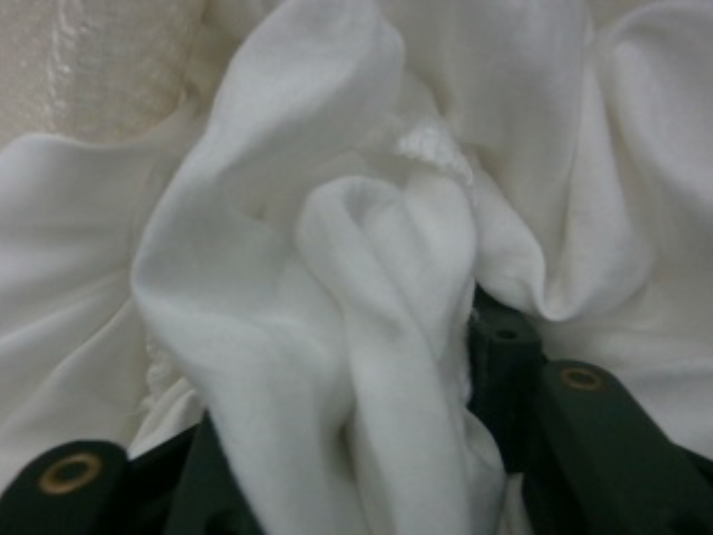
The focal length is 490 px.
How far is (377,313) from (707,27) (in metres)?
0.090

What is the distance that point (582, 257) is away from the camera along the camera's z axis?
0.091 m

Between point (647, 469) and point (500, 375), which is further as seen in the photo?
point (500, 375)

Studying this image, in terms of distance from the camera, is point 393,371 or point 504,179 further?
point 504,179

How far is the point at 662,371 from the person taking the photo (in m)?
0.098

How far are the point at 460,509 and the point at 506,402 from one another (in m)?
0.021

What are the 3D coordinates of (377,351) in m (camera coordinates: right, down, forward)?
(0.003, 0.012, 0.071)

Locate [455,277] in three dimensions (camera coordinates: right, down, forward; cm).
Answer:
(1.6, 0.2, 7.9)

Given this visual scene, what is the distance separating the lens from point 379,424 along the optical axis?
0.219 ft

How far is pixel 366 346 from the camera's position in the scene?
0.072 meters

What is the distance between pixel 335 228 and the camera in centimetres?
7.7

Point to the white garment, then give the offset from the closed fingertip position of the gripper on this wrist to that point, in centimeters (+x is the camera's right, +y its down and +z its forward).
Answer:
(377,290), offset (-0.4, -0.4, -4.0)

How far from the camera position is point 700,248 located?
0.092 m

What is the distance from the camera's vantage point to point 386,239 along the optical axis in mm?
80

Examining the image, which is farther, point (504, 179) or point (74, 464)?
point (504, 179)

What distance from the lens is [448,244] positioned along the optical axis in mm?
81

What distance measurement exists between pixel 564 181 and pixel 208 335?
71 millimetres
